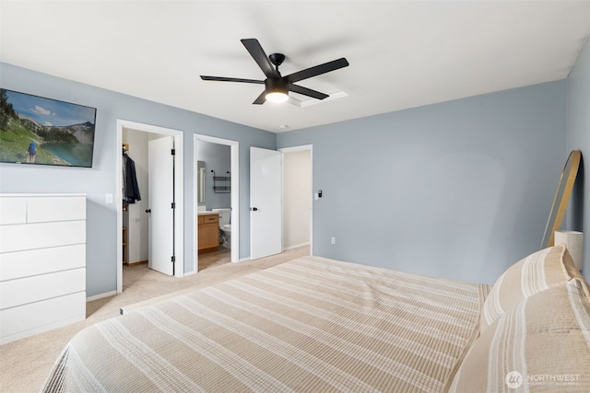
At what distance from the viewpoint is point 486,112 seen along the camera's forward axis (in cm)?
316

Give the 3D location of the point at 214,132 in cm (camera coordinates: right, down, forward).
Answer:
(-129, -103, 420)

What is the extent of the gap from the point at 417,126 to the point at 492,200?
133 centimetres

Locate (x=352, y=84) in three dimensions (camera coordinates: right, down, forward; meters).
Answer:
(0.63, -1.24, 2.88)

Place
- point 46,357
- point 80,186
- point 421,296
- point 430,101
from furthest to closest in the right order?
point 430,101 → point 80,186 → point 46,357 → point 421,296

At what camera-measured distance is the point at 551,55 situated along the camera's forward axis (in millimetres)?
2275

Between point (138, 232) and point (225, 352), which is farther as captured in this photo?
point (138, 232)

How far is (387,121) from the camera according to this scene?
3.92 m

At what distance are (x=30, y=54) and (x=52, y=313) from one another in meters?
2.30

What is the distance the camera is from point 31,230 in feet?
7.39

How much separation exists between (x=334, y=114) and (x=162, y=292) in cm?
340

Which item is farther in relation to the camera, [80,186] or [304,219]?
[304,219]

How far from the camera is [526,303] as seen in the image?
81cm

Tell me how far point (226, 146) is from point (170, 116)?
2.48 metres

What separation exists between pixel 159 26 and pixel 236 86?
1.07 metres

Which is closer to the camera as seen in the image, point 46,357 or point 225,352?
point 225,352

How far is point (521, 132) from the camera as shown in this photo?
9.75ft

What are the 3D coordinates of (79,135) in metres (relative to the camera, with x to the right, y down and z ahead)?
(-2.31, -0.65, 2.81)

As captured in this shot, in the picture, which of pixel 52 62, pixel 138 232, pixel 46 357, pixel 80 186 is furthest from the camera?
pixel 138 232

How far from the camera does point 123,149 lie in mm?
4176

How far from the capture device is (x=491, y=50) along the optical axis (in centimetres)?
220

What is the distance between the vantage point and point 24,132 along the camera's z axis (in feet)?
8.16

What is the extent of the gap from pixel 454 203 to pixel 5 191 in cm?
485
